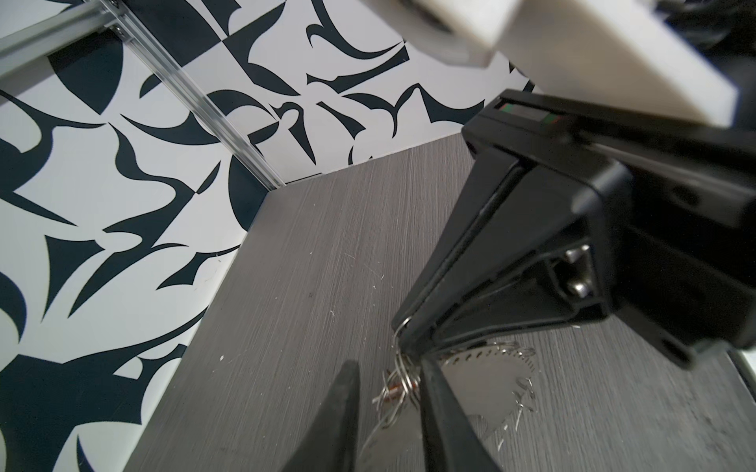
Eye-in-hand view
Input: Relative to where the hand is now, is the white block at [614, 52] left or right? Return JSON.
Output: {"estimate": "right"}
